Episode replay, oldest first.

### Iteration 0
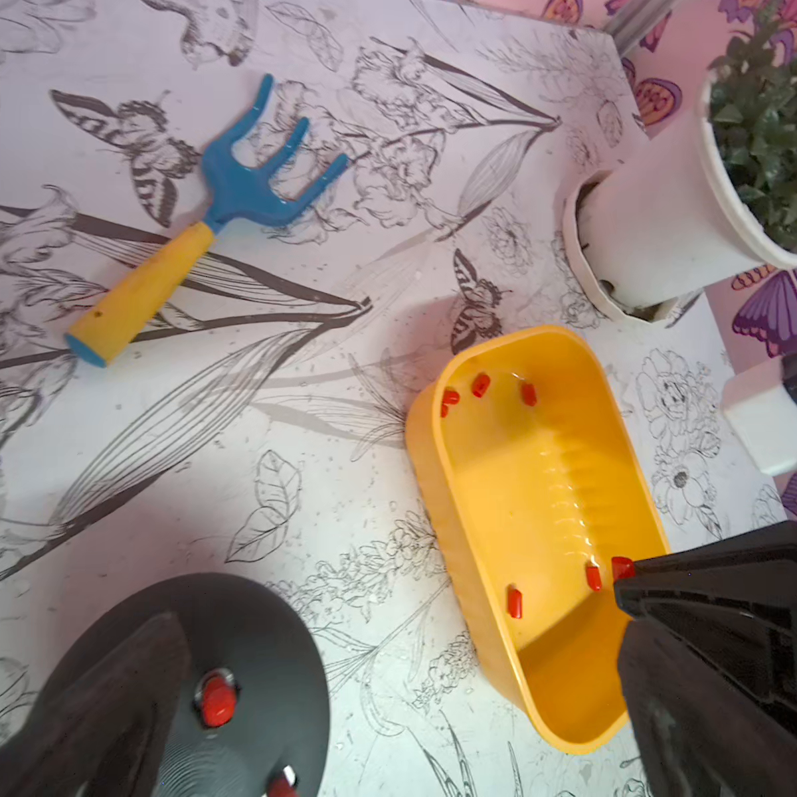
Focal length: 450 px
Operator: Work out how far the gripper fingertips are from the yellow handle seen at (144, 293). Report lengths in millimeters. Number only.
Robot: 242

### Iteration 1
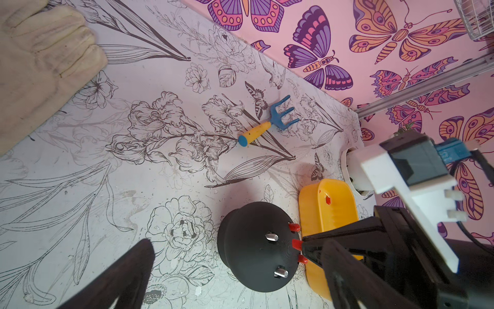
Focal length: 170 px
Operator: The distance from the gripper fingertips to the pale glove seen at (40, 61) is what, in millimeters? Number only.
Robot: 327

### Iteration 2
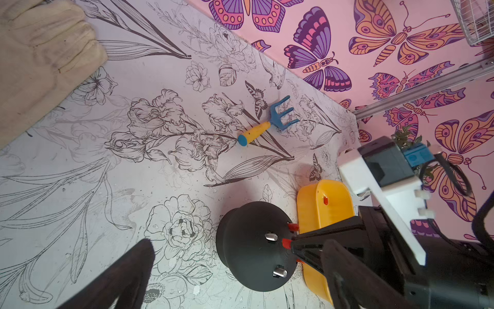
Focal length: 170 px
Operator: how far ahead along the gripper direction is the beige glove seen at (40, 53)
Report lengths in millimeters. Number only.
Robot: 187
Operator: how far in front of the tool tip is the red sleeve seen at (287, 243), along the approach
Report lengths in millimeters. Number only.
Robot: 82

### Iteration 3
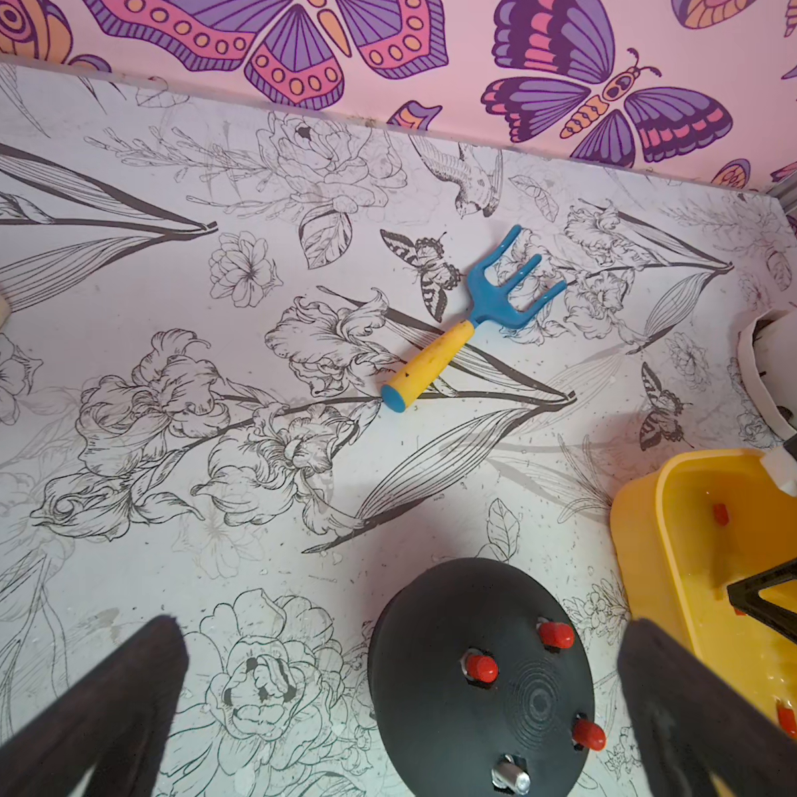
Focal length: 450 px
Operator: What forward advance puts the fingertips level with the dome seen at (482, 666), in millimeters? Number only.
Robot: 61

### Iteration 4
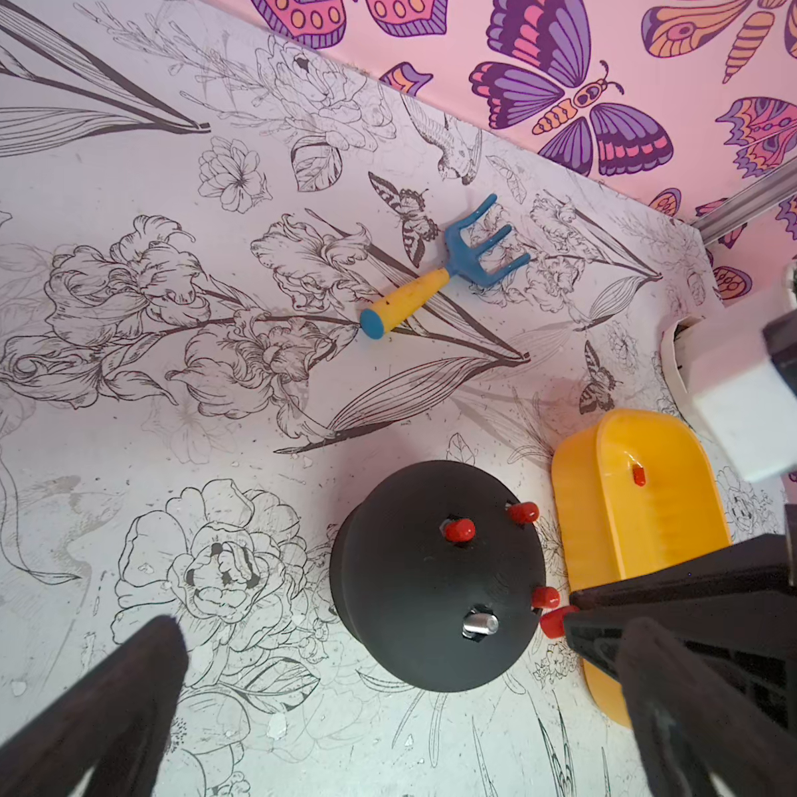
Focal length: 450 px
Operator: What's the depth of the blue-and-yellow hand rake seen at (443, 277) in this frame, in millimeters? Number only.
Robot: 406
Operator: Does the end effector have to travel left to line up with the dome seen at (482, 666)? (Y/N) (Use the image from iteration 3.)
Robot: N
